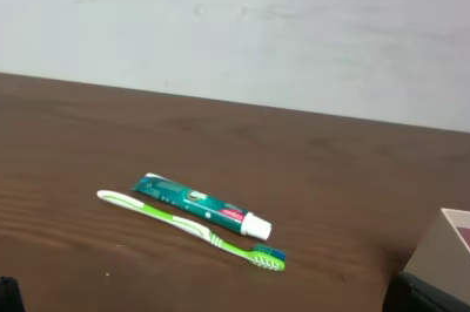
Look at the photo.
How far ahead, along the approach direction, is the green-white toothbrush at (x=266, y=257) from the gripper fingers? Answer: 18.4 cm forward.
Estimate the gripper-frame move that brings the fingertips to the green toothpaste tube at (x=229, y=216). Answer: Measured from the fingertips in gripper coordinates, the green toothpaste tube at (x=229, y=216) lies 3.2 cm to the right, 12.8 cm down and 22.0 cm forward.
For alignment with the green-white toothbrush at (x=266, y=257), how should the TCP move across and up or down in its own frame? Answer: Move 6.1 cm to the right and 14.6 cm down.
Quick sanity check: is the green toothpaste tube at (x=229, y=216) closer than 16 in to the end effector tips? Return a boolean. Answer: True
